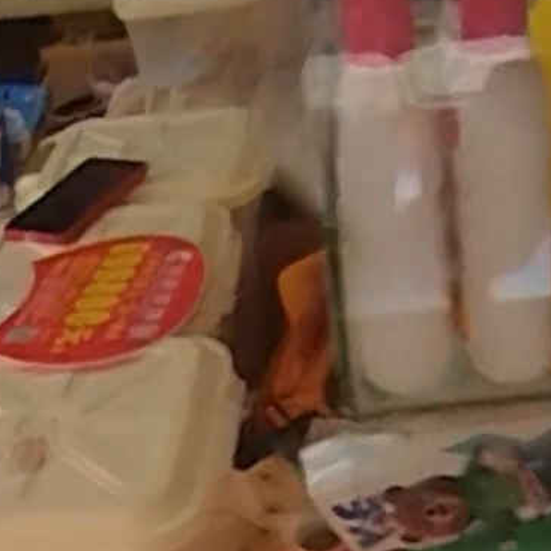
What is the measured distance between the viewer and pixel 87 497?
75.8cm

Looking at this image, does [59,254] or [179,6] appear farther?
[179,6]

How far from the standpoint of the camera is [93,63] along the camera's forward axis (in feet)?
8.80

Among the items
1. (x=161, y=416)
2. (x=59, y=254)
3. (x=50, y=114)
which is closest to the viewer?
(x=161, y=416)

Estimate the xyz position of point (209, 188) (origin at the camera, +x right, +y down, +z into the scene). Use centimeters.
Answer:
(-6.7, -8.8, 119.1)

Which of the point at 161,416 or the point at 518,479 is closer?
the point at 518,479

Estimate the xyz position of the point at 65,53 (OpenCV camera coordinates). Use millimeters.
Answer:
(-480, -509, 2733)

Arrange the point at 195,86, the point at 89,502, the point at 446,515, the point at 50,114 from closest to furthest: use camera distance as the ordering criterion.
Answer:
1. the point at 446,515
2. the point at 89,502
3. the point at 195,86
4. the point at 50,114

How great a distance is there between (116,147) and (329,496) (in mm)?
828

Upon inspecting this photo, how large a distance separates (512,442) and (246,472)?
57.6 centimetres

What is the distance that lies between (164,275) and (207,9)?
961 mm

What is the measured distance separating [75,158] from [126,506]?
0.57 meters

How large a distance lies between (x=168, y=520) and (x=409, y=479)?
1.004 feet

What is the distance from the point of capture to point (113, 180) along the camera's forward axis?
1.19 m

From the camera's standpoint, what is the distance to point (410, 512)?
1.563 ft

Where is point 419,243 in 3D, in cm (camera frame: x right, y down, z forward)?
(5.5, -1.2, 43.8)

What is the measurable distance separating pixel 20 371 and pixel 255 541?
24.7 cm

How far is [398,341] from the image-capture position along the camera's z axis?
47.2cm

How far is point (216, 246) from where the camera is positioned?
1.10 m

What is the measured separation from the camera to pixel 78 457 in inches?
32.03

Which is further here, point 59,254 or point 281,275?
point 281,275

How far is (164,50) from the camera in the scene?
191.6cm

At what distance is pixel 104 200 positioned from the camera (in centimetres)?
116.5
